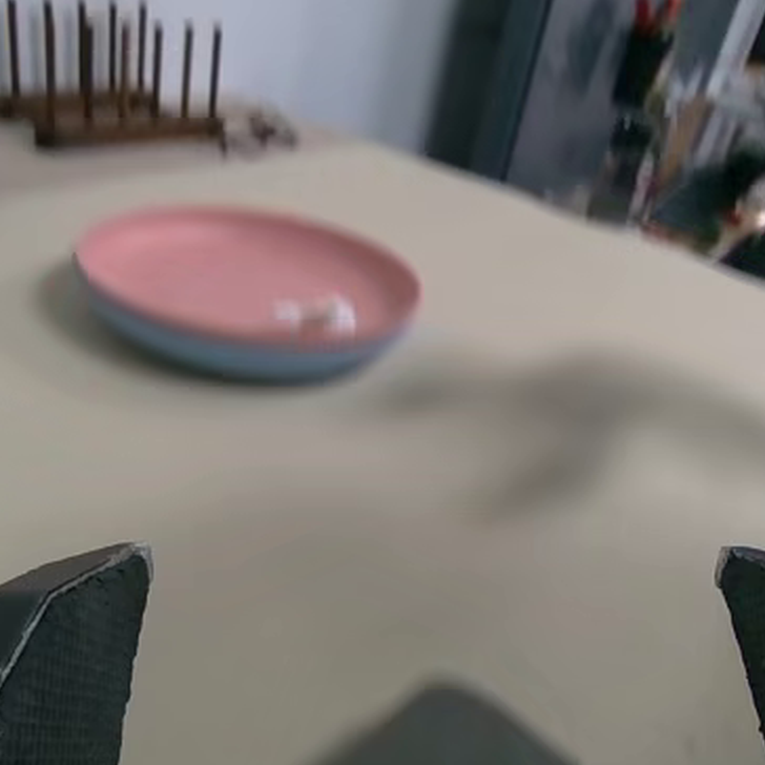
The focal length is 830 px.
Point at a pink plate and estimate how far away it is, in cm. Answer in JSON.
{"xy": [204, 272], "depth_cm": 48.3}
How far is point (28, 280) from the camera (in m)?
0.45
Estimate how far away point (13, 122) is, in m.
0.71
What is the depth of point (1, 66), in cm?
71.1
